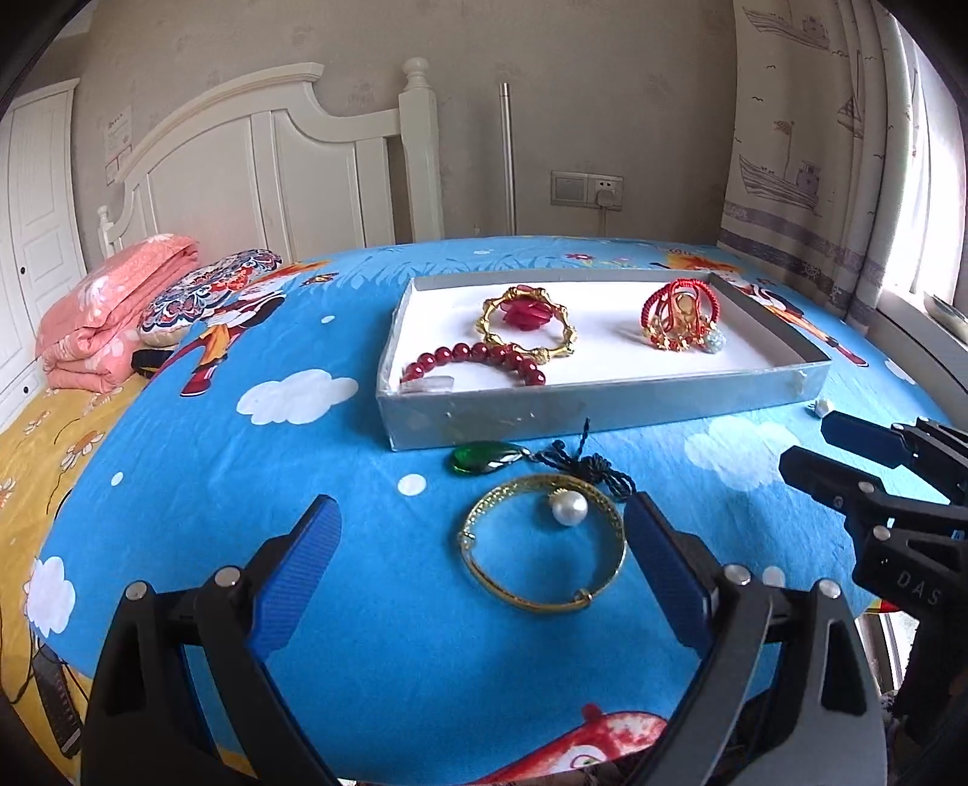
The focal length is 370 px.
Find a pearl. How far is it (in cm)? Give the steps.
Position in the image: (569, 506)
Edge pixels: (551, 511), (587, 501)
Apparent size = sqrt((587 - 551)^2 + (511 - 501)^2) = 37 px
True size: about 1.4 cm
Distance from the camera = focal length * true size / apparent size = 370 * 1.4 / 37 = 14.0 cm
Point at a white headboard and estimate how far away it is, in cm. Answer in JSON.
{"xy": [250, 165], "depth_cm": 73.1}
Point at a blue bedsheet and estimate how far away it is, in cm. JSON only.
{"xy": [411, 678], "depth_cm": 9.2}
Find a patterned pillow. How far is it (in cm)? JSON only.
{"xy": [206, 288], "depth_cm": 54.7}
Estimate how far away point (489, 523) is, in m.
0.142
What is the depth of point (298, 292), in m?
0.383
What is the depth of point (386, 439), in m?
0.185
